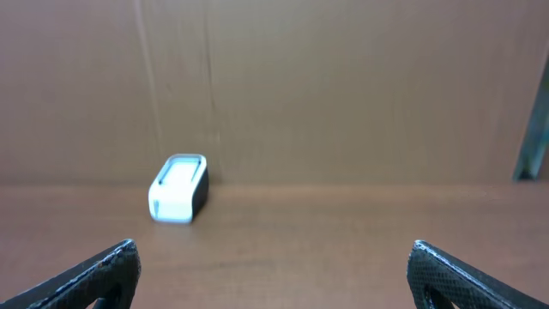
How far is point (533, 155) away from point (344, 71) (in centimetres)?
45.2

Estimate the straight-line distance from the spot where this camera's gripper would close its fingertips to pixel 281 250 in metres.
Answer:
0.371

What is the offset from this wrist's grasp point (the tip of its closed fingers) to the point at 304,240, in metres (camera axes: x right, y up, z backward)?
(0.054, -0.111, -0.368)

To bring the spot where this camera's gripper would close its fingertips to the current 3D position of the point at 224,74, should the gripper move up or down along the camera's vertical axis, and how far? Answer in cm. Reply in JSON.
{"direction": "up", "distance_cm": 20.5}

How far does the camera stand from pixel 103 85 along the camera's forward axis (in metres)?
0.634

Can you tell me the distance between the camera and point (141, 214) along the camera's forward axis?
0.570 meters

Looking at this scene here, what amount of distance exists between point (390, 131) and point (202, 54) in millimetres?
441

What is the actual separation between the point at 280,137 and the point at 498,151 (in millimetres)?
478

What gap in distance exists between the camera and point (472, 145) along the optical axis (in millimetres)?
601

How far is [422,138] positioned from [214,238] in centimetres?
48.1

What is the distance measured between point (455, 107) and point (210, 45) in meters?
0.531

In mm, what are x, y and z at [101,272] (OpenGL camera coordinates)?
(-47, -33, -75)

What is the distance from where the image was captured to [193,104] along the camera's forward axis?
2.063 ft

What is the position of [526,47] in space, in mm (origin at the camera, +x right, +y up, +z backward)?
(488, 202, -530)

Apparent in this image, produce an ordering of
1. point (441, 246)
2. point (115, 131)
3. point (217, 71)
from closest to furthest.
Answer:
point (441, 246), point (217, 71), point (115, 131)

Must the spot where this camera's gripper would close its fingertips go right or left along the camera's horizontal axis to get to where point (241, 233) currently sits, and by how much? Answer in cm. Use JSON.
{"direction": "left", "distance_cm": 5.4}

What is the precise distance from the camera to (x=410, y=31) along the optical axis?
0.538 m

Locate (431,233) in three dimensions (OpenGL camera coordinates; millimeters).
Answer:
(268, -135, -465)

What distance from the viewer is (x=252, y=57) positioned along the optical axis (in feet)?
1.913

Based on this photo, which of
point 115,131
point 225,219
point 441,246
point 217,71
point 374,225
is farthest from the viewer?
point 115,131

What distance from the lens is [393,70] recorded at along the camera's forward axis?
0.565 metres

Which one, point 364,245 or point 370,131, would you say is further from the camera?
point 370,131

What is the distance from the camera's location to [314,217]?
52.8cm

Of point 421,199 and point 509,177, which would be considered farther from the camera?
point 509,177

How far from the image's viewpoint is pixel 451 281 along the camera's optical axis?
7.2cm

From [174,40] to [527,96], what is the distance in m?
0.734

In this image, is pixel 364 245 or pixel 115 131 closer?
pixel 364 245
